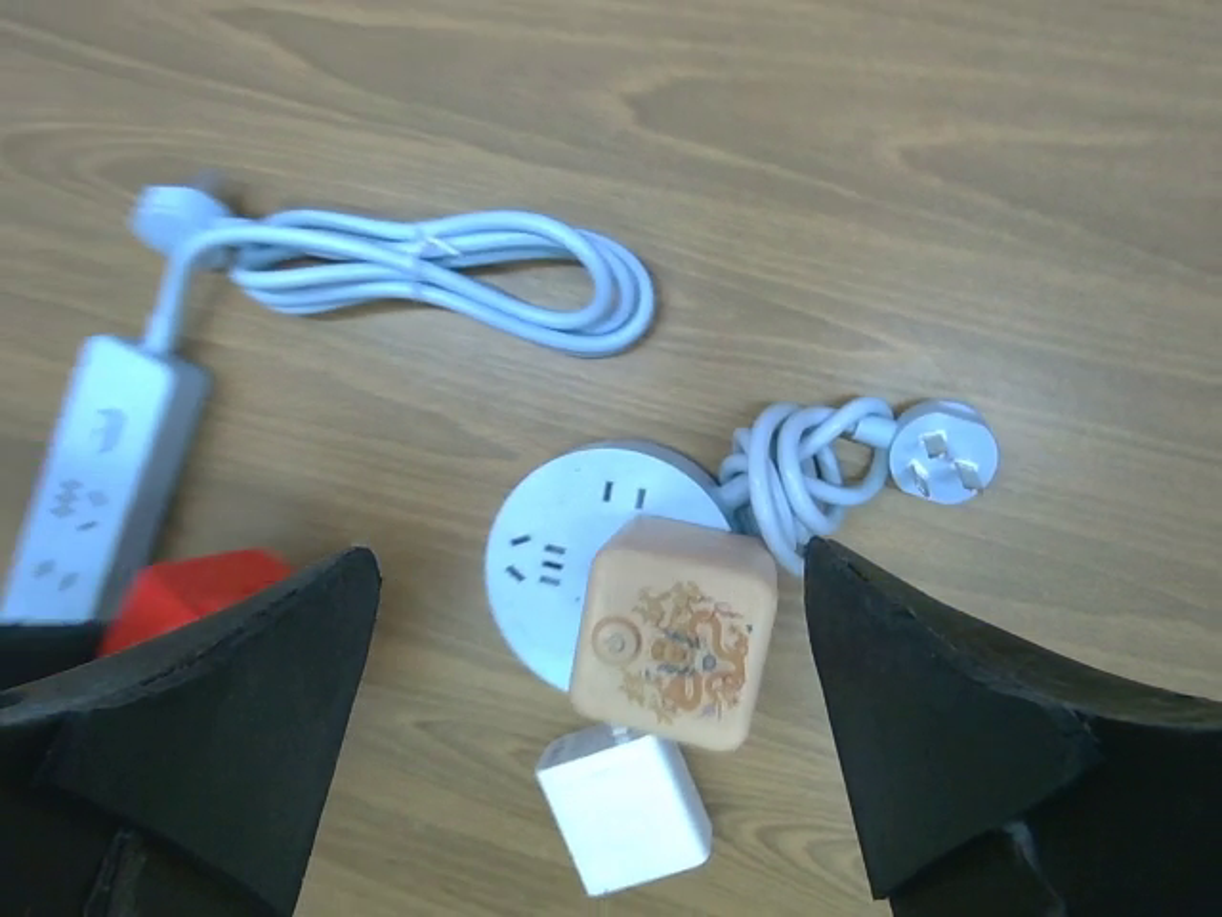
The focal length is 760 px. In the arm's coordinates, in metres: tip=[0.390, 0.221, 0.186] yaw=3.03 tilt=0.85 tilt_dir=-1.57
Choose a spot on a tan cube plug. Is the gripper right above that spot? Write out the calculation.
Tan cube plug: pixel (680, 597)
Where the gripper would land: (649, 502)
Error right in the image ≈ 0.015 m
Error up in the image ≈ -0.023 m
Image right, in the arm's axes = (cos(yaw), sin(yaw)) = (cos(3.03), sin(3.03)) = (-0.994, 0.111)
Image up, in the arm's axes = (-sin(yaw), cos(yaw)) = (-0.111, -0.994)
Move = error right × image right + error up × image up = 0.015 × (-0.994, 0.111) + (-0.023) × (-0.111, -0.994) = (-0.012, 0.025) m
New position = tip + move = (0.390, 0.221) + (-0.012, 0.025) = (0.378, 0.246) m
Distance to move = √((-0.012)² + 0.025²) = 0.028 m
Lined up (within 0.02 m)? 0.028 ≥ 0.02, so no
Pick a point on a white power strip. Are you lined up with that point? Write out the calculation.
White power strip: pixel (134, 402)
Where the gripper would land: (649, 502)
Error right in the image ≈ -0.218 m
Error up in the image ≈ 0.042 m
Image right, in the arm's axes = (cos(yaw), sin(yaw)) = (cos(3.03), sin(3.03)) = (-0.994, 0.111)
Image up, in the arm's axes = (-sin(yaw), cos(yaw)) = (-0.111, -0.994)
Move = error right × image right + error up × image up = -0.218 × (-0.994, 0.111) + 0.042 × (-0.111, -0.994) = (0.212, -0.066) m
New position = tip + move = (0.390, 0.221) + (0.212, -0.066) = (0.602, 0.155) m
Distance to move = √(0.212² + (-0.066)²) = 0.222 m
Lined up (within 0.02 m)? 0.222 ≥ 0.02, so no
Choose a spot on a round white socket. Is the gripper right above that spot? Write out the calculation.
Round white socket: pixel (579, 497)
Where the gripper would land: (649, 502)
Error right in the image ≈ -0.026 m
Error up in the image ≈ 0.002 m
Image right, in the arm's axes = (cos(yaw), sin(yaw)) = (cos(3.03), sin(3.03)) = (-0.994, 0.111)
Image up, in the arm's axes = (-sin(yaw), cos(yaw)) = (-0.111, -0.994)
Move = error right × image right + error up × image up = -0.026 × (-0.994, 0.111) + 0.002 × (-0.111, -0.994) = (0.026, -0.005) m
New position = tip + move = (0.390, 0.221) + (0.026, -0.005) = (0.416, 0.216) m
Distance to move = √(0.026² + (-0.005)²) = 0.026 m
Lined up (within 0.02 m)? 0.026 ≥ 0.02, so no
